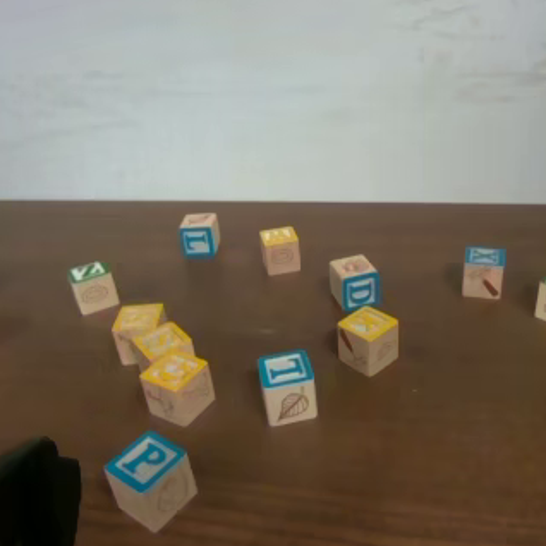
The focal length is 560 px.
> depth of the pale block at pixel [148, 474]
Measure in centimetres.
Depth: 27.0cm.
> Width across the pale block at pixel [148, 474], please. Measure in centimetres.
My estimate is 4.2cm.
